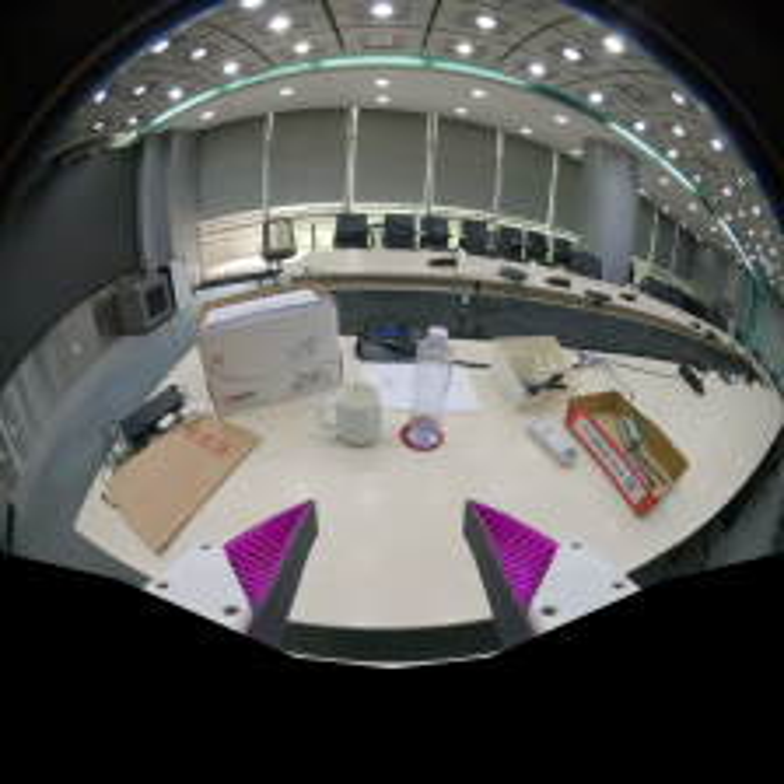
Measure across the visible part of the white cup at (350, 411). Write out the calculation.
True size ~ 11.2 cm
Edge pixels: (350, 386), (350, 442)
Apparent size = 442 - 386 = 56 px
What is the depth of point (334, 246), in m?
4.41
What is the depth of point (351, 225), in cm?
425.9
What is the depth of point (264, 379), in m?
0.64
